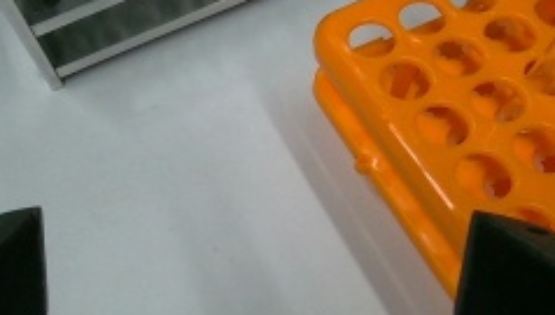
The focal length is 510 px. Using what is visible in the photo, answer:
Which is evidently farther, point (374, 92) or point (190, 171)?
point (190, 171)

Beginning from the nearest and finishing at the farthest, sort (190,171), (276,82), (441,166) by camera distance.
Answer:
(441,166) < (190,171) < (276,82)

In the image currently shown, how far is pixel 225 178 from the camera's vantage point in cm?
23.0

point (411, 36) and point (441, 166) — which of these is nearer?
point (441, 166)

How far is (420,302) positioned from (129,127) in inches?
5.97

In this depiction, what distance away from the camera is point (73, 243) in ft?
0.70

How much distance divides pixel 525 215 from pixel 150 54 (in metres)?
0.19

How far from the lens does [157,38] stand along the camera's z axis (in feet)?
0.89

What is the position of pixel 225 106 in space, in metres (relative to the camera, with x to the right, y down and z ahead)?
(-0.026, -0.025, 0.249)

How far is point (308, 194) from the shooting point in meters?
0.23

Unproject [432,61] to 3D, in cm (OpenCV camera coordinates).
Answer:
(5.6, -3.5, 20.0)

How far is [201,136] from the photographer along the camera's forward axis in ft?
0.79

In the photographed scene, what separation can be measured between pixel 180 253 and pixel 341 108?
9.1 cm

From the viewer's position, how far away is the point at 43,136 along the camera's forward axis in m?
0.24

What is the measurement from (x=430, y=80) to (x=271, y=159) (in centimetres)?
7.5

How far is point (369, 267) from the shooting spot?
210 mm

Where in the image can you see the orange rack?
(525, 136)

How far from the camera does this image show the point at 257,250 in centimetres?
21.3
